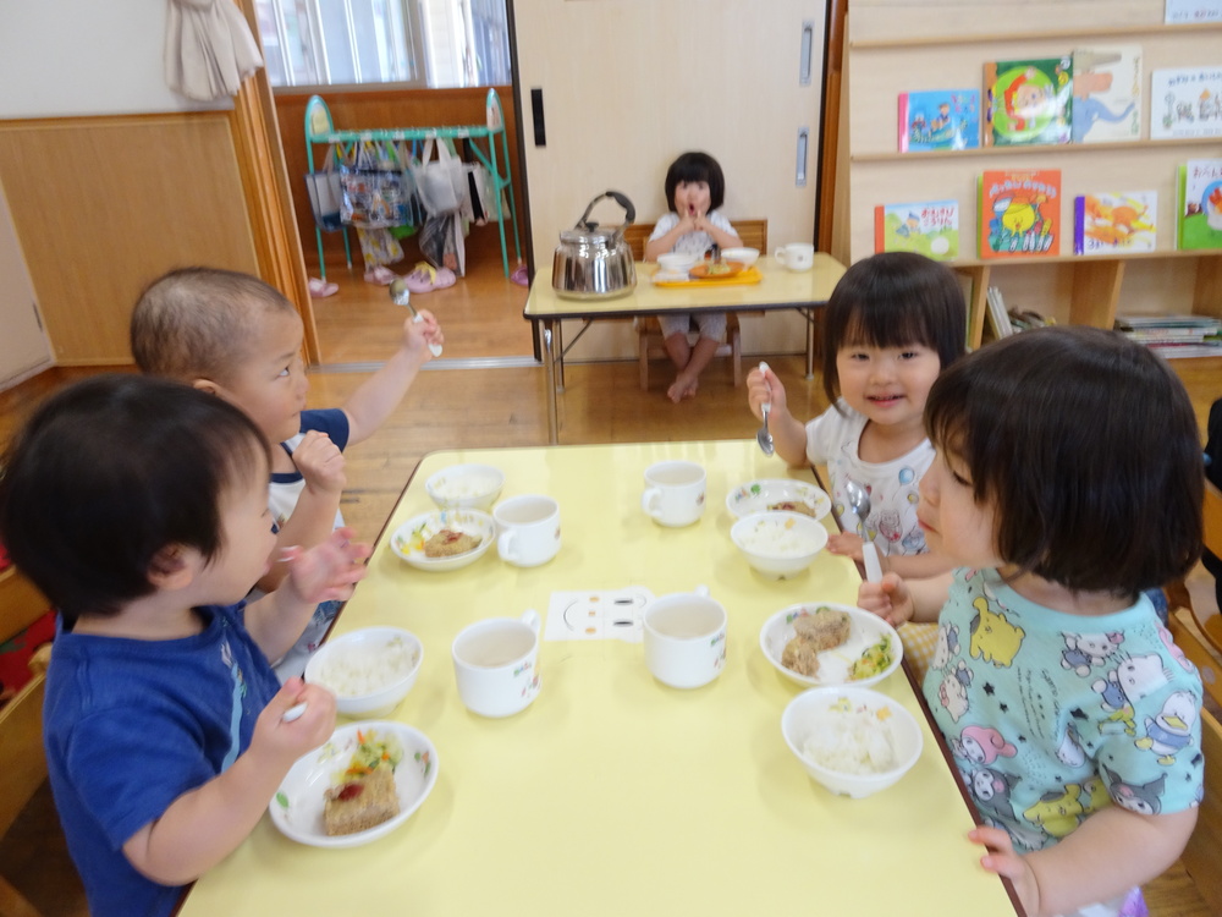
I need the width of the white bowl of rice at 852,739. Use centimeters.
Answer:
13.6 centimeters
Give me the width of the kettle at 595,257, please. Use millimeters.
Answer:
250 millimeters
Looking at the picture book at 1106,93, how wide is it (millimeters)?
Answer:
169 millimeters
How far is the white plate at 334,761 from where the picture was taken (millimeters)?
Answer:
1116 millimeters
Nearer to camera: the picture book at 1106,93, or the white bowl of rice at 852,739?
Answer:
the white bowl of rice
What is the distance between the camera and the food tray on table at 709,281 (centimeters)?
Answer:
273.4 centimeters
